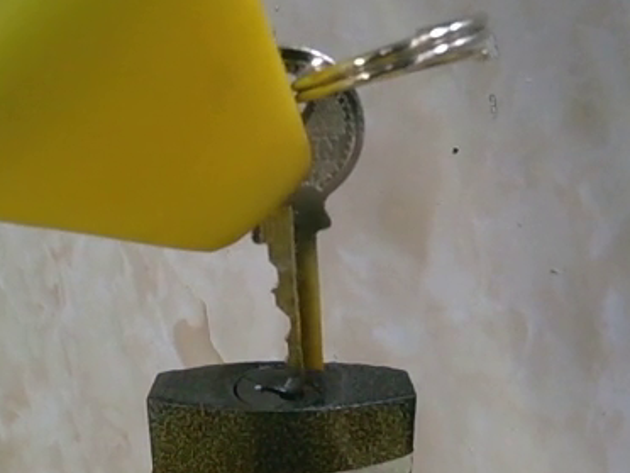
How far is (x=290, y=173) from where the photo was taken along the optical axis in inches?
2.65

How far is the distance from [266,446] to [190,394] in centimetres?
1.1

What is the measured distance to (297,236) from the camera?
0.076 m

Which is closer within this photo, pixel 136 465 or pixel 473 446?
pixel 473 446

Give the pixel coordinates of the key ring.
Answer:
[398, 51]

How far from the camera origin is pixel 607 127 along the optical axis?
18.1cm

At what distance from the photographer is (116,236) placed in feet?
0.196

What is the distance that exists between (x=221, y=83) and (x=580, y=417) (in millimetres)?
174

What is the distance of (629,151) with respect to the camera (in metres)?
0.179

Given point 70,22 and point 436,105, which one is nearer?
point 70,22

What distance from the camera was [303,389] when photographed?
78 mm

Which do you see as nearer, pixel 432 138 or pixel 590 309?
pixel 590 309

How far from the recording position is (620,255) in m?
0.182

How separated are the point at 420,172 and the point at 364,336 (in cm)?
6.0

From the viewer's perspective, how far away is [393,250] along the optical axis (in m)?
0.222

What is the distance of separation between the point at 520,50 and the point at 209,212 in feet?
0.501

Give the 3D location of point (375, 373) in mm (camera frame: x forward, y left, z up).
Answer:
(83, -7, -17)

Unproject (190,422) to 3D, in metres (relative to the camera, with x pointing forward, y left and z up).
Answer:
(0.075, 0.014, -0.021)
